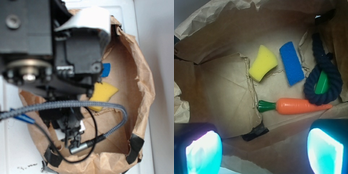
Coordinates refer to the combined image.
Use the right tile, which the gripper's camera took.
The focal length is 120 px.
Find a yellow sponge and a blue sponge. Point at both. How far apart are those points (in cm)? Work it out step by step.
Yellow sponge: pixel (263, 64), depth ≈ 19.5 cm
Blue sponge: pixel (291, 64), depth ≈ 20.0 cm
Gap across the image ≈ 4.8 cm
Depth gap = 20.0 - 19.5 = 0.5 cm
Straight-line distance = √(gap across the image² + depth gap²) = √(4.8² + 0.5²) = 4.8 cm
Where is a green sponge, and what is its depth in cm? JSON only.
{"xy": [321, 83], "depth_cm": 19.4}
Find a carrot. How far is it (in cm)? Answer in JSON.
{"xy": [295, 106], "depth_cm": 20.2}
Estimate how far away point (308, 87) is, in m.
0.200
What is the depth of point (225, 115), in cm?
22.6
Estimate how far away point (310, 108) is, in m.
0.200
